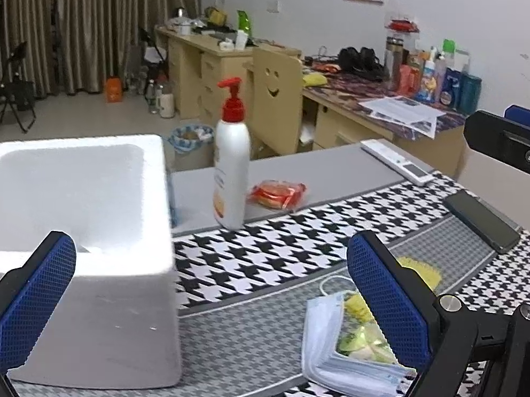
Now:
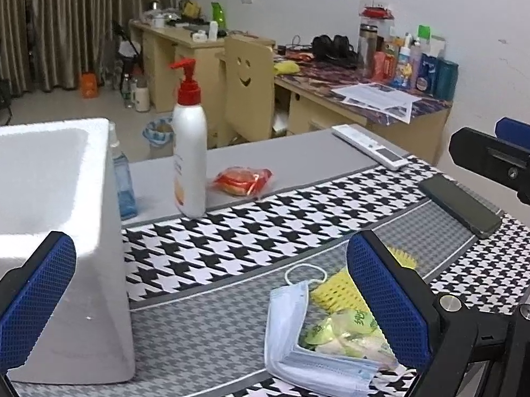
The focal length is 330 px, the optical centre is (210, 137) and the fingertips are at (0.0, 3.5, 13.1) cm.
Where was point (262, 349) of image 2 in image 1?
[299, 355]
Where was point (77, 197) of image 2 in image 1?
[131, 212]
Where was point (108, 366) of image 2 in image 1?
[154, 372]
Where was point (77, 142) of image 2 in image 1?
[130, 158]
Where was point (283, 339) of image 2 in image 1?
[320, 346]
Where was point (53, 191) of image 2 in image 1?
[106, 205]
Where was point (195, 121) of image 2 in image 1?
[239, 138]
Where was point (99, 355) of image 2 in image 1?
[152, 362]
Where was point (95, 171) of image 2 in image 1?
[152, 188]
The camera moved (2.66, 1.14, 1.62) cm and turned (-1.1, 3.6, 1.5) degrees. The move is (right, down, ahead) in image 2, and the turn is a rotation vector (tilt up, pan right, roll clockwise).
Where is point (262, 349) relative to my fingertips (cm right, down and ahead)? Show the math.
Match in image 1: (299, 355)
Lens distortion: too large to triangulate
Depth: about 24.5 cm
Right of the camera: about 4.6 cm
Down from the camera: about 18.7 cm
Offset = (right, down, depth) - fingertips = (4.6, 18.7, 24.5) - (0.0, 3.5, 13.1) = (4.6, 15.2, 11.4) cm
Would closing now pinch that exact spot? no
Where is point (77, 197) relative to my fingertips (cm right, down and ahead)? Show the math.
Match in image 1: (131, 212)
Lens distortion: too large to triangulate
Depth: about 18.2 cm
Right of the camera: about -7.9 cm
Down from the camera: about 3.6 cm
Offset = (right, down, depth) - fingertips = (-7.9, 3.6, 18.2) - (0.0, 3.5, 13.1) = (-7.9, 0.1, 5.1) cm
Would closing now pinch that exact spot? no
